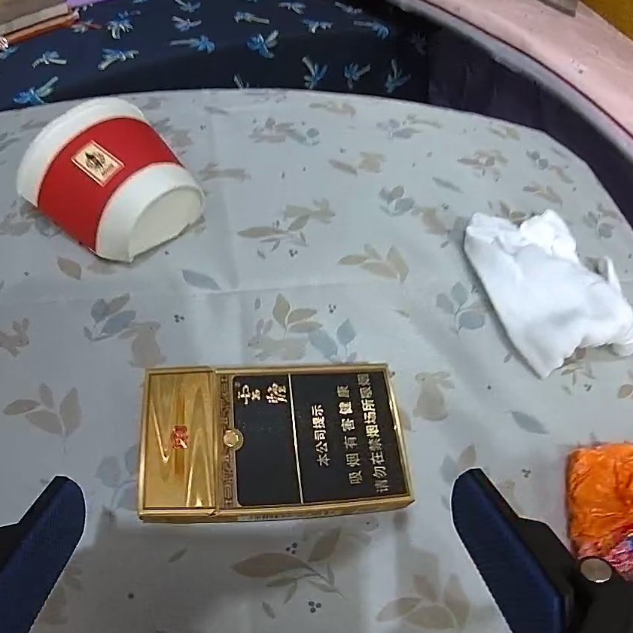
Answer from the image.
Prompt: To place the gold box @ (281, 442) at the white cloth @ (553, 305), which direction across the image would it travel, left or right?
Response: right

Prompt: To end up at the white cloth @ (553, 305), should the red-and-white paper cup @ (97, 170) be nudged left or right?
Response: right

Prompt: To get the white cloth @ (553, 305) to the gold box @ (281, 442), which way does it have to go in the frame: down or up?
Response: down

Prompt: Is the gold box @ (281, 442) down or up from the red-and-white paper cup @ (97, 170), going by the image?
Response: down

